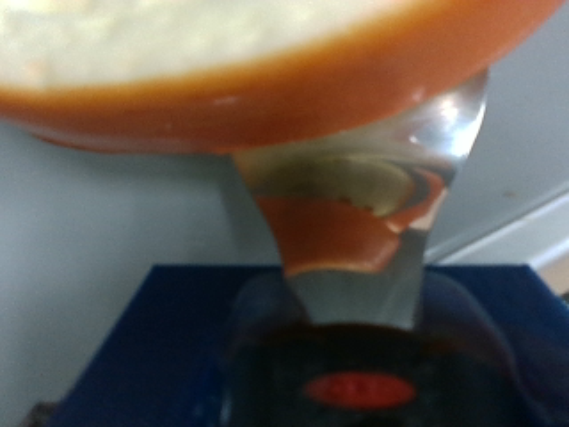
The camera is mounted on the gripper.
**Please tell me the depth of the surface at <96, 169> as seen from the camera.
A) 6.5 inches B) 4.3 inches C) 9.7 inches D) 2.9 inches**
B)

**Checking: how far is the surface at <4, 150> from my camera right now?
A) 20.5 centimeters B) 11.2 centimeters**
B)

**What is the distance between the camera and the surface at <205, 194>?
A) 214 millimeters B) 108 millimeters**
B)

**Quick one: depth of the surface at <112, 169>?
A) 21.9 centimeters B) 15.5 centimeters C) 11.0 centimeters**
C)

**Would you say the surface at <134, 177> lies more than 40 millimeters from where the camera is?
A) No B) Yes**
B)

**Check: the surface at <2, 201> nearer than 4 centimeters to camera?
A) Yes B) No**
B)

